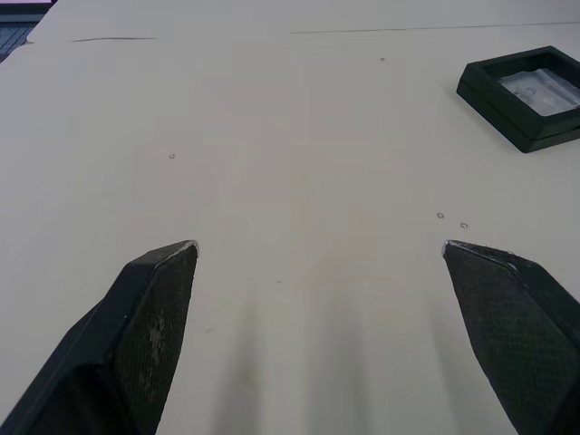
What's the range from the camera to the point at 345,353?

Maybe 14.3 centimeters.

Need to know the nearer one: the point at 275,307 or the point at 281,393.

The point at 281,393 is closest.

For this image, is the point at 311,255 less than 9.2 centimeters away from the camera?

No.

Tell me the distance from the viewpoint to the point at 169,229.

Roughly 18.1 centimeters.

